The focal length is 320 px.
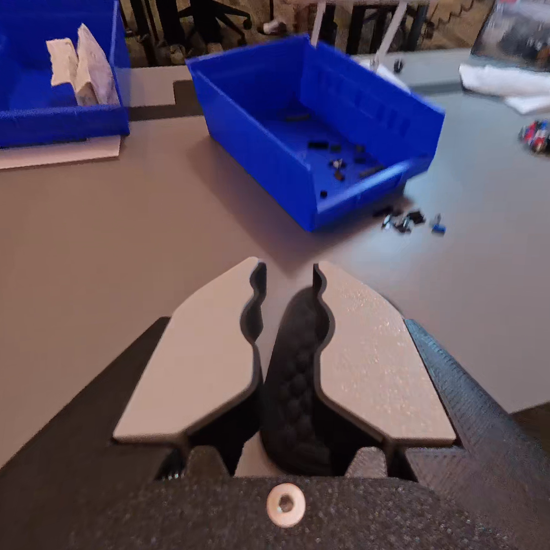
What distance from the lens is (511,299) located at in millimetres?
343

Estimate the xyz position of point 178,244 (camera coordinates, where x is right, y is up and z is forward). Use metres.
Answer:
(-0.113, 0.035, 0.391)

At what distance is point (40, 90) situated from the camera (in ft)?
1.955

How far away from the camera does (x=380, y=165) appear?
486 millimetres

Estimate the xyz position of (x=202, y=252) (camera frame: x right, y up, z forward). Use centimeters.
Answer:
(-8.4, 2.6, 38.5)

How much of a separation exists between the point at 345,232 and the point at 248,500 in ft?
1.245

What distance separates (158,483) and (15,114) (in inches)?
22.77

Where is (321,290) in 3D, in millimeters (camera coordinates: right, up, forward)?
(16, -6, 105)

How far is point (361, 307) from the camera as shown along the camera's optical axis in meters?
0.097

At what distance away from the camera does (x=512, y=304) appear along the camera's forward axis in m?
0.339

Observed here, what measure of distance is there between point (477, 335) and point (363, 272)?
135mm

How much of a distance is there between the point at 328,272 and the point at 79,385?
0.924 feet

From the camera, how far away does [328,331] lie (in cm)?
8.9

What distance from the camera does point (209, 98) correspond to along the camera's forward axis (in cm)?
44.1

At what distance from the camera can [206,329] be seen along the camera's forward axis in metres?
0.089

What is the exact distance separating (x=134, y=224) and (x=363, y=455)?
41.3 cm

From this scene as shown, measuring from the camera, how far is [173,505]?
0.048 meters
